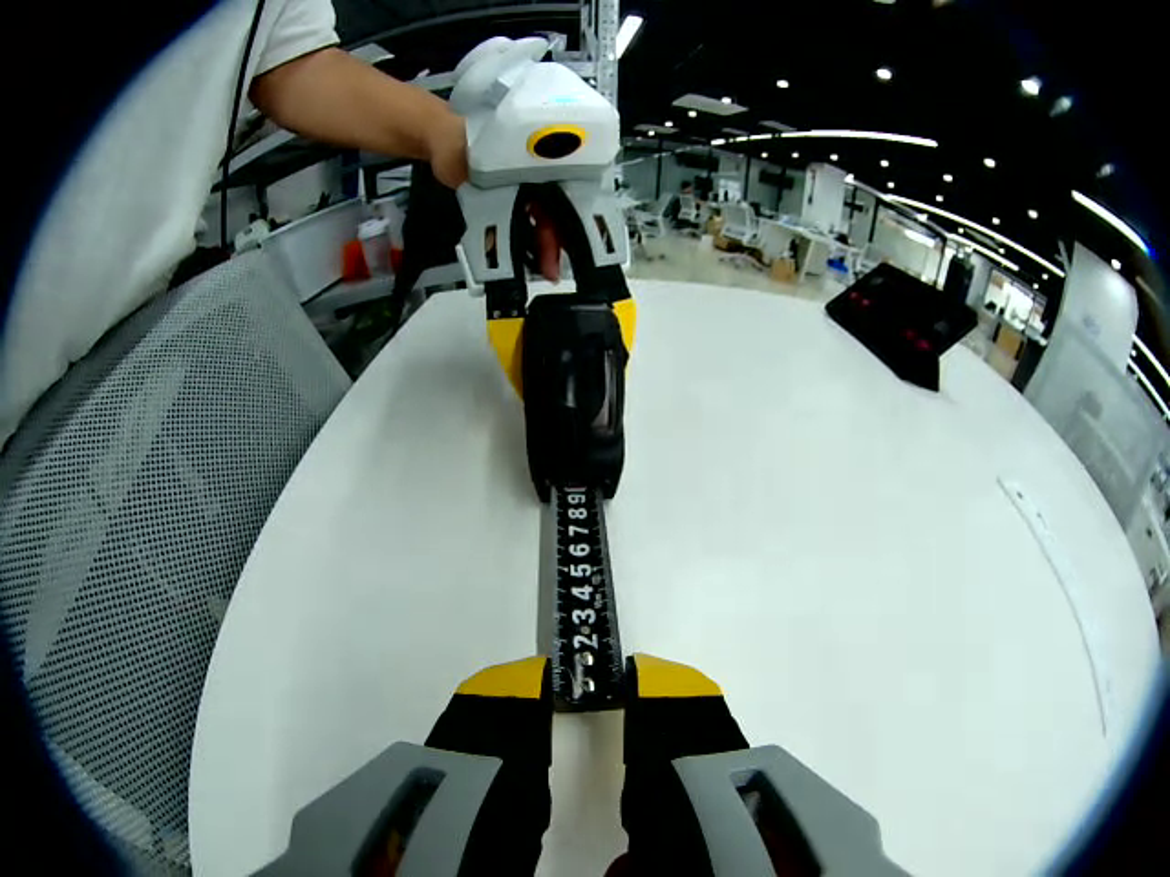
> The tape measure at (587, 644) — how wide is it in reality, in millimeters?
20 mm
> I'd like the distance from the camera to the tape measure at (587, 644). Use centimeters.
11.6 cm
